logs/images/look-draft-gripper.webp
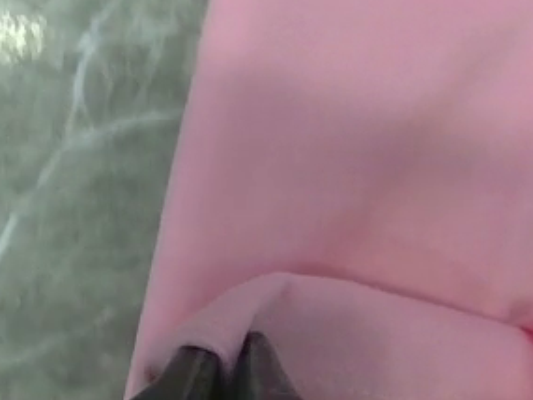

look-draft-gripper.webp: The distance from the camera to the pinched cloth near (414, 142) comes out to 0.190 meters.
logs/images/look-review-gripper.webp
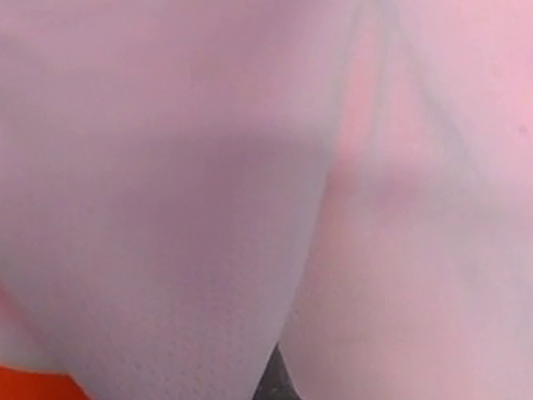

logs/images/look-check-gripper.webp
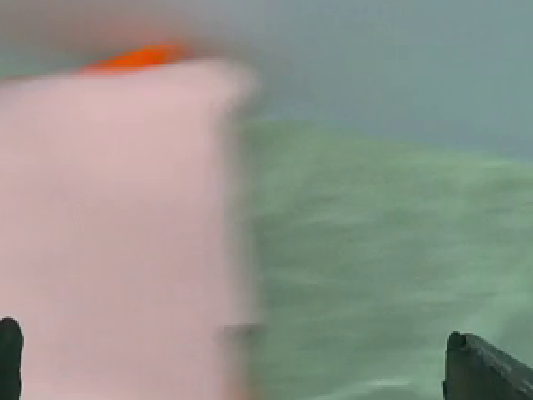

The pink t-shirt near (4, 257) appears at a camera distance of 0.349 meters.
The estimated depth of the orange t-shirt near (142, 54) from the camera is 0.428 meters.
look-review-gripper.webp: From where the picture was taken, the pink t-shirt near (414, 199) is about 0.202 meters away.
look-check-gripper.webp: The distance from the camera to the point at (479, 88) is 0.429 meters.
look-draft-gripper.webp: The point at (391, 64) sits 0.186 meters from the camera.
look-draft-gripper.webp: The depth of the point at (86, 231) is 0.178 meters.
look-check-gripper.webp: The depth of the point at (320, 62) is 0.425 meters.
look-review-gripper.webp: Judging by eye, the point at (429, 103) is 0.210 meters from the camera.
